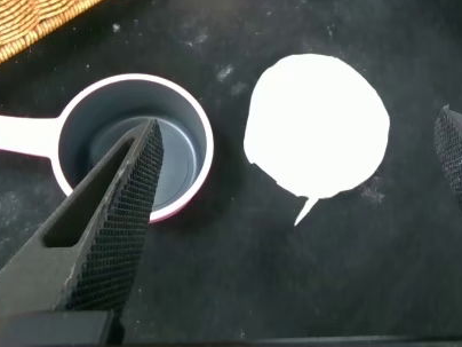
Query: Does the round white ridged disc surpass 10 inches in width? Return a boolean.
Result: false
Query: Please tell me the depth of the round white ridged disc as seen from the camera.
Result: Roughly 10.2 inches.
Query: Say the depth of the small pink pot.
Result: Its depth is about 10.4 inches.
